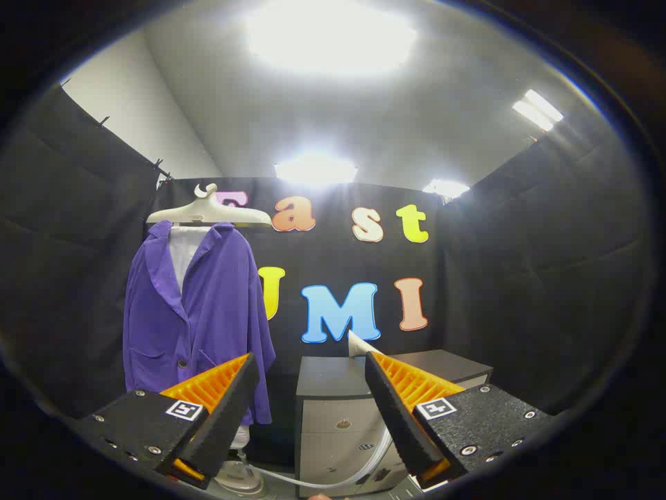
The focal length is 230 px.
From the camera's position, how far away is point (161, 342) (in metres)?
0.36

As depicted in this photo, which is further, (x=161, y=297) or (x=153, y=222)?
(x=153, y=222)

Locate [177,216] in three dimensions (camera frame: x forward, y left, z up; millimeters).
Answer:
(520, 426, 113)

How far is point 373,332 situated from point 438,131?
9.261 ft

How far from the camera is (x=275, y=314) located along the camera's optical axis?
3.038ft

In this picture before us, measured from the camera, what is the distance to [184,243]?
477 millimetres

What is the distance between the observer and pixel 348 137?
2647 mm

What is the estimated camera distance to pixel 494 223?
37.40 inches

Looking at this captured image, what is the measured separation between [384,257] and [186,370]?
1.03 m

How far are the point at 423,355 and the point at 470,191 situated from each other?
3.529ft

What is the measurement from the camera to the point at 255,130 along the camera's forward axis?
2474 millimetres

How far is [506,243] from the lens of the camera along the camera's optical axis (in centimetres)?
86.1

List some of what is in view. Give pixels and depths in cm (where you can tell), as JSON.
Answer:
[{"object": "clear hose", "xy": [378, 455]}, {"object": "cream hanger", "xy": [209, 210]}, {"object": "purple jacket", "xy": [193, 312], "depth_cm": 40.5}]

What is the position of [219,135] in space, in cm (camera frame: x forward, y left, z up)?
(246.2, 149.4, 182.5)

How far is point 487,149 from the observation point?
7.868ft

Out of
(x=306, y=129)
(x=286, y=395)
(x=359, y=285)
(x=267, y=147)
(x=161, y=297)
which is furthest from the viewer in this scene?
(x=267, y=147)

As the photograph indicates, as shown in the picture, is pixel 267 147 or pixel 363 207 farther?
pixel 267 147

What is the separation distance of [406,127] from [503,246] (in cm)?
227.4
